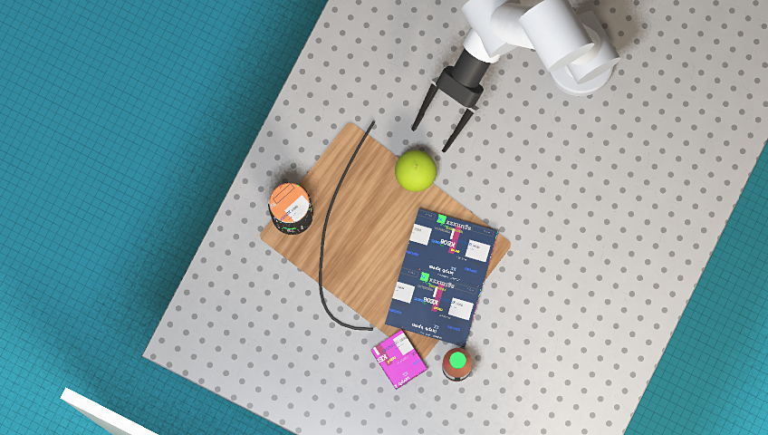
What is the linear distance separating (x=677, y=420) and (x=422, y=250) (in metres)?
1.110

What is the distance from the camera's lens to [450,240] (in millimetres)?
4771

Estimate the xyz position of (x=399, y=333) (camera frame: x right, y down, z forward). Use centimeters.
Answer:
(3.0, 22.1, 472.3)

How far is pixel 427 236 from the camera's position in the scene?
4.772 meters

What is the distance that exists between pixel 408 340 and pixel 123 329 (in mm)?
1119

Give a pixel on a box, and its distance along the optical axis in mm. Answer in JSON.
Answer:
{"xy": [398, 360], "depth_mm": 4715}

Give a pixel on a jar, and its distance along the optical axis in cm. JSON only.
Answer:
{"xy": [291, 208], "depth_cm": 465.7}

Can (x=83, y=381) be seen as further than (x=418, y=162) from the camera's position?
Yes

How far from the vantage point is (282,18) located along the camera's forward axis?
5.787m

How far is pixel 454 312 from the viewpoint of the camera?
4.747 metres

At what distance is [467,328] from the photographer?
4742mm

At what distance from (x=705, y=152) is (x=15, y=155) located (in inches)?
68.44

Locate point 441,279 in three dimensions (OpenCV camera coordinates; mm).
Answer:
(110, 119, 4758)

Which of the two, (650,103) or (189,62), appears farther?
(189,62)

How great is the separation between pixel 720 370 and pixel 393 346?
46.75 inches

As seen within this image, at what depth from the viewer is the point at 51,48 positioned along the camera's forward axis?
18.964 ft

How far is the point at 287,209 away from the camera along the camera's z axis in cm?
465.7

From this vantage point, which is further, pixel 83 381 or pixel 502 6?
pixel 83 381

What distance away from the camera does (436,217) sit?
4778 mm
